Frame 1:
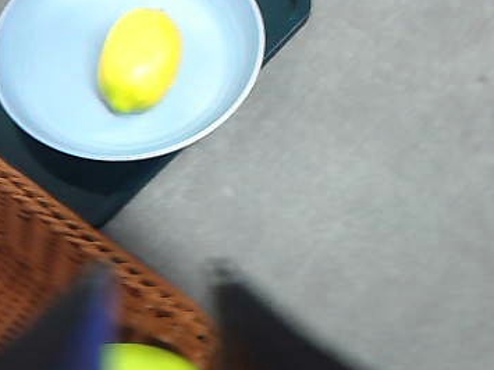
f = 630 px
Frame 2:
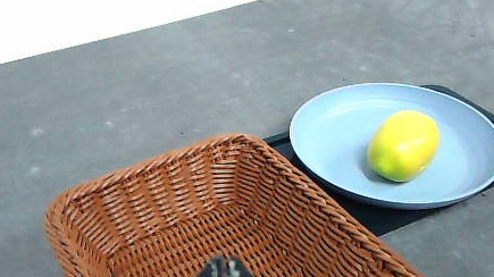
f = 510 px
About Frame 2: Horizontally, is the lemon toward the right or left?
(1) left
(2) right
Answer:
(2)
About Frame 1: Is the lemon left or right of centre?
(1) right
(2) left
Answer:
(2)
